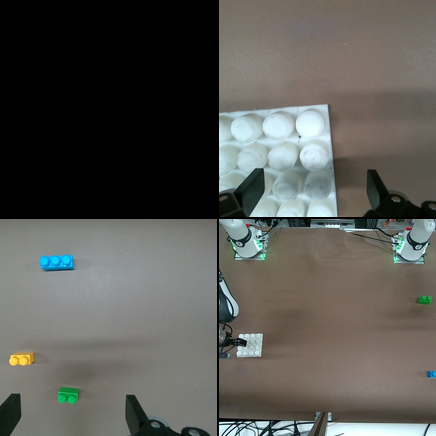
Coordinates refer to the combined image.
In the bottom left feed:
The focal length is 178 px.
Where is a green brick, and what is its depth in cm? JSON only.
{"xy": [68, 395], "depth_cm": 56.9}
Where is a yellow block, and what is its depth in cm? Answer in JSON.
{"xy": [22, 358], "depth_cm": 54.8}
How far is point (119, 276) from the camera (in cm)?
54.7
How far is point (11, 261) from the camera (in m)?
0.55
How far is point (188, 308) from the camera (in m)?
0.55
